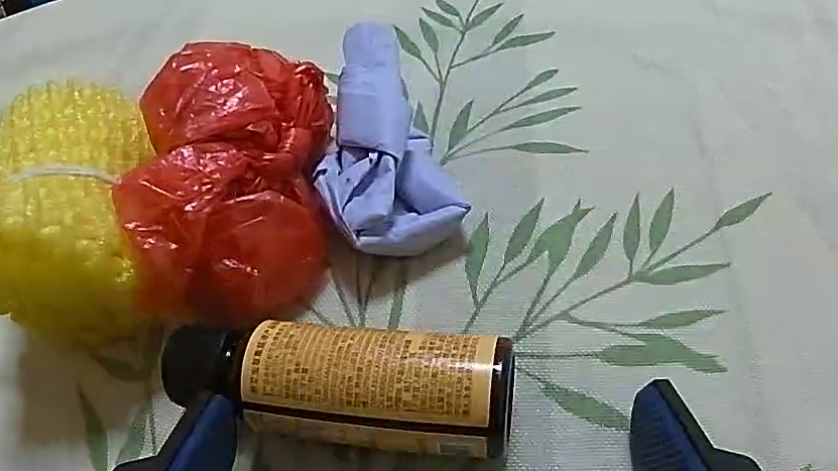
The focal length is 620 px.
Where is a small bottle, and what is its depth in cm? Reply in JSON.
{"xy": [352, 388], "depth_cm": 10.8}
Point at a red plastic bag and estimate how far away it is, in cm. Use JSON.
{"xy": [221, 197], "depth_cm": 12.8}
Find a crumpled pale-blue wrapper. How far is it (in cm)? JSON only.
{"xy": [382, 166], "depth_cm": 14.5}
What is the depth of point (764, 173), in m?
0.15
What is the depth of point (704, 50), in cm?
19.1
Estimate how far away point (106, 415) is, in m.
0.13
